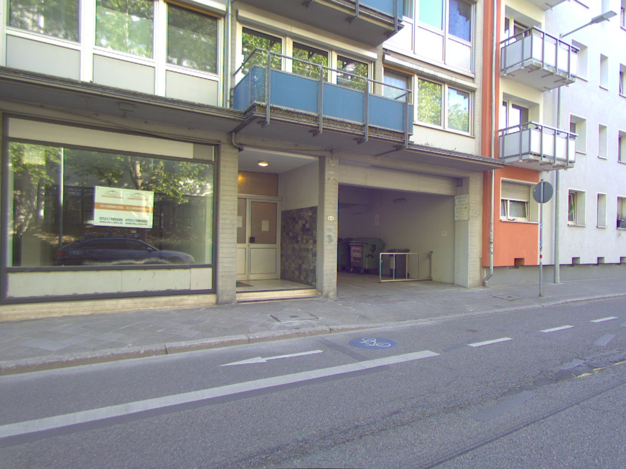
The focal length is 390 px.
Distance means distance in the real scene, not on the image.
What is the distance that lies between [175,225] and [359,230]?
319 inches

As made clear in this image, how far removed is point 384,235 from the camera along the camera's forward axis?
15711mm

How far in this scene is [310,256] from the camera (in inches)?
391

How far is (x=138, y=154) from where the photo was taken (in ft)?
25.2

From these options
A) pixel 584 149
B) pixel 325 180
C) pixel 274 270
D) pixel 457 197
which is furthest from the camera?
pixel 584 149

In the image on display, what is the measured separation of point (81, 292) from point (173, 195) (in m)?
6.13

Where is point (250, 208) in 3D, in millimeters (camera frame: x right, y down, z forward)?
(-1806, -721, 11153)

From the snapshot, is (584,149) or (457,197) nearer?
(457,197)

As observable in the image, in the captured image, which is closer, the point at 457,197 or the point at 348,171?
the point at 348,171

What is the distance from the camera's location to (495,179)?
1237 centimetres

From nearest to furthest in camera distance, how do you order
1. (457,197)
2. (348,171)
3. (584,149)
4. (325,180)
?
1. (325,180)
2. (348,171)
3. (457,197)
4. (584,149)

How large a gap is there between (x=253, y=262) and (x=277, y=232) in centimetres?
114

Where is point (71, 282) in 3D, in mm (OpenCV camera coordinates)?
(-4340, 835, 7040)

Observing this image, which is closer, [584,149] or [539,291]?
[539,291]

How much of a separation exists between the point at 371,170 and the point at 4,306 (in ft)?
28.1

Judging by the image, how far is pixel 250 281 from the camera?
36.3 feet

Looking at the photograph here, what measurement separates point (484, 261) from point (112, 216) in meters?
10.5

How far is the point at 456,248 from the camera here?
12.4 metres

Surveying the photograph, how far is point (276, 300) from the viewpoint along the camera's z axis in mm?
8545

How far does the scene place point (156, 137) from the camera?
772 cm

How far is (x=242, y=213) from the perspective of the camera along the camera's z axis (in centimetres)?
1095

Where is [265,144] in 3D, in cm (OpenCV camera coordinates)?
(-107, -194, 872)

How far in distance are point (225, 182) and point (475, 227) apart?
26.5 ft
